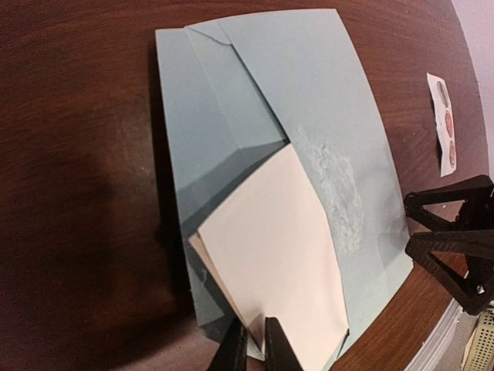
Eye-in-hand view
Operator: Say whether the envelope at x=255, y=83 is less than 0.05 meters from the pincer tips.
Robot: No.
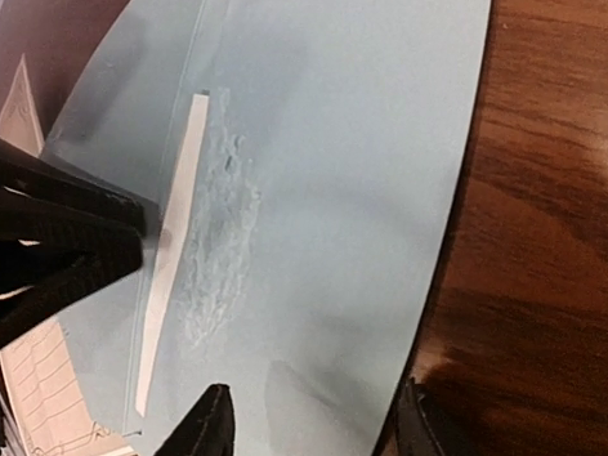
Operator: Say whether the narrow white strip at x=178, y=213 is less than 0.06 meters from the pincer tips.
Robot: No.
